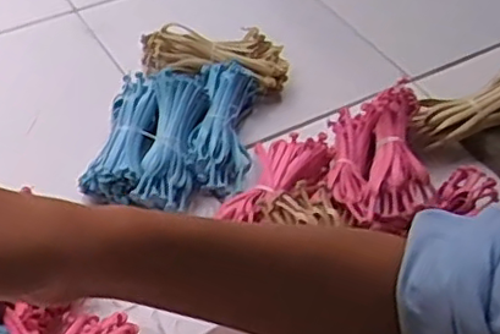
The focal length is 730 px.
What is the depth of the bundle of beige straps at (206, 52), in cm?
111.5
